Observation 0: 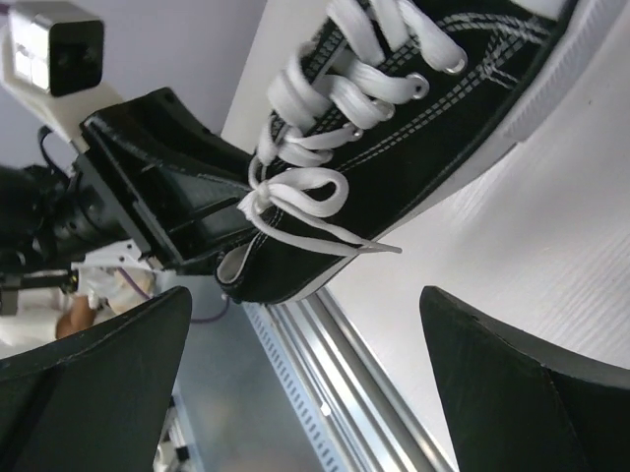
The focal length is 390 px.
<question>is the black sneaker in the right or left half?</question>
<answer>Right.</answer>
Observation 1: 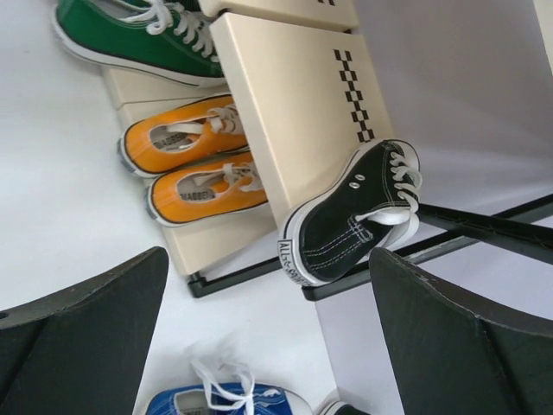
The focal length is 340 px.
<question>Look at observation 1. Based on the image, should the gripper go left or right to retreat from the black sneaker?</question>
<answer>Left.</answer>
